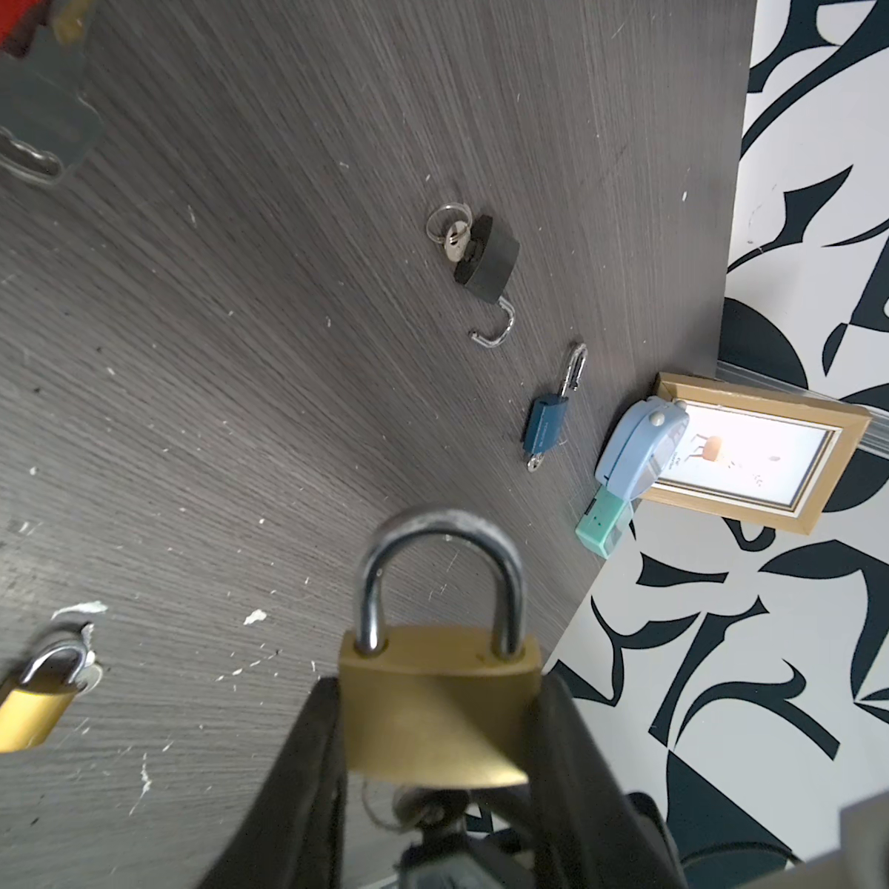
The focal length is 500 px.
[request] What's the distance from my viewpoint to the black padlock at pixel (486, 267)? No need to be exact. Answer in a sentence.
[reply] Seen from the camera, the black padlock at pixel (486, 267) lies at a depth of 9 inches.
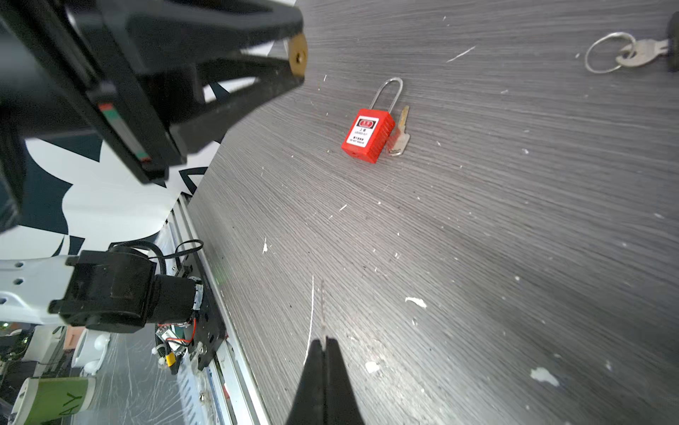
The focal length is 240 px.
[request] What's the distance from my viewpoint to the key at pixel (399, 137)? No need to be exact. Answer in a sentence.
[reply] Seen from the camera, the key at pixel (399, 137) lies at a depth of 9 inches.
